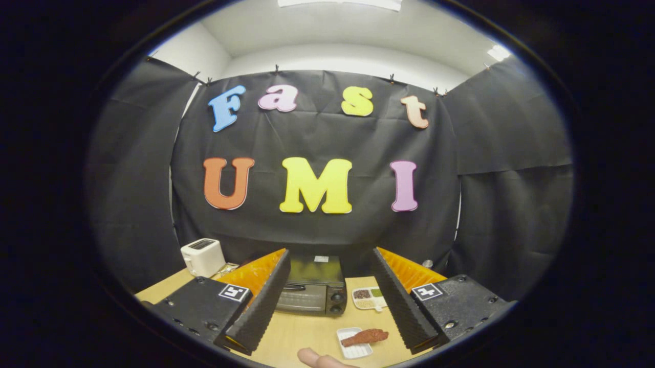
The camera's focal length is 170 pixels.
Input: From the viewpoint of this shot, is the white toaster at <203, 257> under 34 centimetres away? Write 1 for yes and 0 for no.
Output: 0
Input: Is distance camera to the black toaster oven at <312, 289> smaller than 20 centimetres? Write 1 for yes and 0 for no.
Output: 0
Input: What's the depth of the point at <243, 236> in this frame?
Output: 71.6 centimetres
Input: Next, the distance between the white toaster at <203, 257> and the point at <320, 65>.
Output: 148.1 centimetres
Input: What is the distance between the camera and the point at <241, 258>?
Output: 69.9 centimetres
